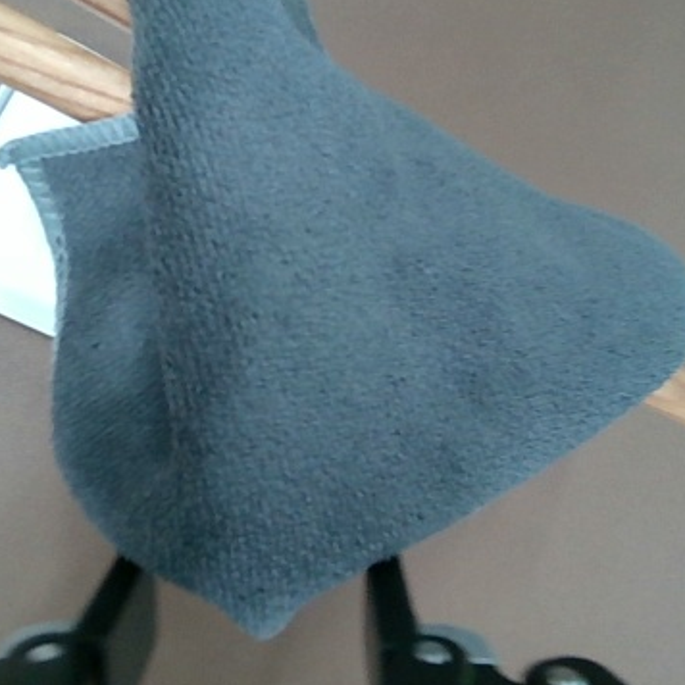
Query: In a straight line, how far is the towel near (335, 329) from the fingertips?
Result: 7cm.
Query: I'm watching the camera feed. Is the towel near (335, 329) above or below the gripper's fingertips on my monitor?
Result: Above.
